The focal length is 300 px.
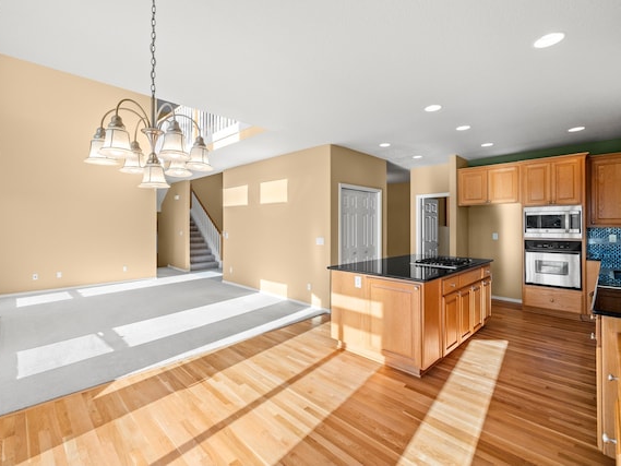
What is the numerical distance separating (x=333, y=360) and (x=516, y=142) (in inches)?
177

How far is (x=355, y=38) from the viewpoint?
7.20 feet

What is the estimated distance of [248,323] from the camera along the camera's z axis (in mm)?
4257

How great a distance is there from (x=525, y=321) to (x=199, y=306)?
507 cm

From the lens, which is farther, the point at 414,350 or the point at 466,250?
the point at 466,250

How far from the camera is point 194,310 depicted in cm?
486

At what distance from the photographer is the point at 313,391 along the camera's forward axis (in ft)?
8.40

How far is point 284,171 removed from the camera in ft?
18.8

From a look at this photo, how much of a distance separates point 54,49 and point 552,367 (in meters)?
5.18

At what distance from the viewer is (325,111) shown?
142 inches

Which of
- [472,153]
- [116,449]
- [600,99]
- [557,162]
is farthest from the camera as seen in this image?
[472,153]

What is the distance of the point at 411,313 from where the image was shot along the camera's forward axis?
9.36ft

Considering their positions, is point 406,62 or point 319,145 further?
point 319,145

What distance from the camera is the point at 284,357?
3.19 metres

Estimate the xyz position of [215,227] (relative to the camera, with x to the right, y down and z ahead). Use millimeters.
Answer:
(-3102, -172, 9654)

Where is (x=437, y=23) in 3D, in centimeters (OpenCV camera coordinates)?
(83, -139, 204)

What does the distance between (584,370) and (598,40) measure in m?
2.86

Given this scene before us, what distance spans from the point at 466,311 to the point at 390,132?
2.60 meters

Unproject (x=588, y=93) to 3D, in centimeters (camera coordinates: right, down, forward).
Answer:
(281, -141, 318)

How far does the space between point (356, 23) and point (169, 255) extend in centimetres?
968

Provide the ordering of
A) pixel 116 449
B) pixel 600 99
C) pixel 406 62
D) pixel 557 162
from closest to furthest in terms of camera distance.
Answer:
pixel 116 449 → pixel 406 62 → pixel 600 99 → pixel 557 162

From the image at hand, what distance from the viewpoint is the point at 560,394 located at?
2.59 metres

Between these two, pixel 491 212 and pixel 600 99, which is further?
pixel 491 212
